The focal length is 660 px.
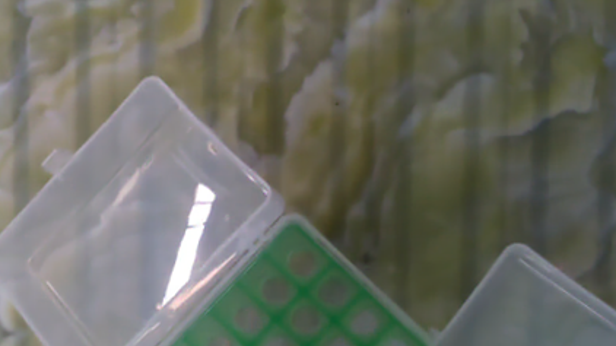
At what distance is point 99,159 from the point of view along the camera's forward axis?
40.3cm

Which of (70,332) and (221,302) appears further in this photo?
(70,332)

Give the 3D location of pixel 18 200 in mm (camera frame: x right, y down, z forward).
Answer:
(-183, 17, 403)

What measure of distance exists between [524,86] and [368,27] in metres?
0.10

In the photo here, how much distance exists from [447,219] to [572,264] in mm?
79

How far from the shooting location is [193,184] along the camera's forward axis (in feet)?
1.33

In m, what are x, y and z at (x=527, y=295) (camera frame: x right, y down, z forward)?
(0.132, 0.074, 0.411)

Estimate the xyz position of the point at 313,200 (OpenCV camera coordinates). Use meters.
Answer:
(0.003, 0.017, 0.409)

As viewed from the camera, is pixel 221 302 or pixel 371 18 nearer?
pixel 221 302

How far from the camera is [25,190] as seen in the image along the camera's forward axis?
40.3cm

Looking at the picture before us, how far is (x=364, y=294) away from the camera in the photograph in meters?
0.28

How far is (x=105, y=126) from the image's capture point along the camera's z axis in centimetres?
40.3

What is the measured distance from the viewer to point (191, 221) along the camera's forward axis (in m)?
0.40

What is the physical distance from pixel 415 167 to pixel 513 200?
0.06 m

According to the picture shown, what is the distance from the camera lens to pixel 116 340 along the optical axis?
40.4 centimetres

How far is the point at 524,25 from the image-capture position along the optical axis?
41.0 cm

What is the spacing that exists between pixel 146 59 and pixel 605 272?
307 mm

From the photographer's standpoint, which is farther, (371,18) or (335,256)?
(371,18)

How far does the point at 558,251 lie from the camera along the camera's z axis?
1.360 feet

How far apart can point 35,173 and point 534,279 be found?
314 mm

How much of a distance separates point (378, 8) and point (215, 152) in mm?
132
